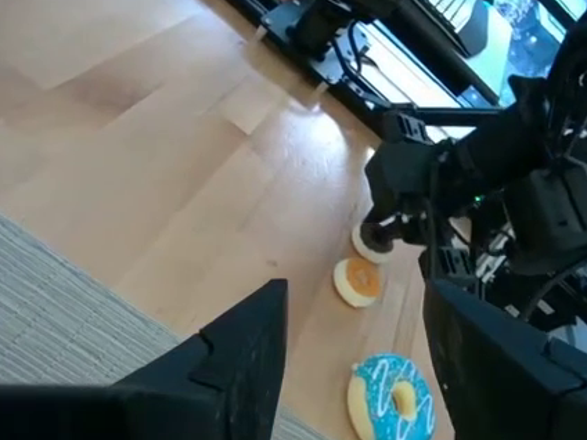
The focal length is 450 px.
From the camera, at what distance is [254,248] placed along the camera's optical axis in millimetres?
397

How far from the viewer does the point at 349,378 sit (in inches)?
15.04

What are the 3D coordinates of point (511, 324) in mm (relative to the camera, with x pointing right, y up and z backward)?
(37, -18, -76)

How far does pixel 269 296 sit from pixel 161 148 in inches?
13.14

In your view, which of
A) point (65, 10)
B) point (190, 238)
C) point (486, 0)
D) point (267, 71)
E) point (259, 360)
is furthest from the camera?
point (486, 0)

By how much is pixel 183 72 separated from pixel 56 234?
0.235 metres

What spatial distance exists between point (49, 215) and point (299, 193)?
0.787 ft

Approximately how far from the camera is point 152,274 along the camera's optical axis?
330mm

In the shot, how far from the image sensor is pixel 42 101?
354mm

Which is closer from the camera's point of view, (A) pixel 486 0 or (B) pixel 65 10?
(B) pixel 65 10

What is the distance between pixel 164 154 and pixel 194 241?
8.8 cm

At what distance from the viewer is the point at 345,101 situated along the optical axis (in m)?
0.619

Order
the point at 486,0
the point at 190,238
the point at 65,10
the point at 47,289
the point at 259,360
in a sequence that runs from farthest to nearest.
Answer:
the point at 486,0 → the point at 65,10 → the point at 190,238 → the point at 47,289 → the point at 259,360

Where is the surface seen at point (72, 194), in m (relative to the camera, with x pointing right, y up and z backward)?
(-0.160, 0.019, -0.328)

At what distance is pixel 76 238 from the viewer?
31.2cm

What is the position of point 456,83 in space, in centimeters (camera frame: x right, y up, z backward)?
(30.9, 25.9, -84.2)

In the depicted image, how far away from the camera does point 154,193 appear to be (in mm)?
369

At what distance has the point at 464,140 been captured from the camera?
1.210ft

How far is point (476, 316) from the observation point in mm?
80

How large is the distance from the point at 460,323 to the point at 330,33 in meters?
0.561

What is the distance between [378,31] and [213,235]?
0.583 m

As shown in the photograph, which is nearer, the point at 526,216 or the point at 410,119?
the point at 526,216
